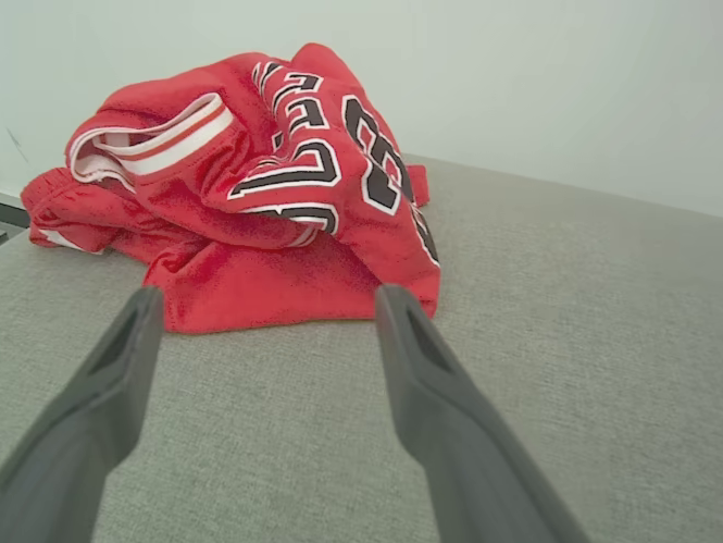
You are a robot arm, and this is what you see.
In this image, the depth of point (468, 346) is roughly 283mm.
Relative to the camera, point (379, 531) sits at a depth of 203mm.
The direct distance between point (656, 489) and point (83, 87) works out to 849mm.
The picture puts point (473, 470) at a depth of 72mm.
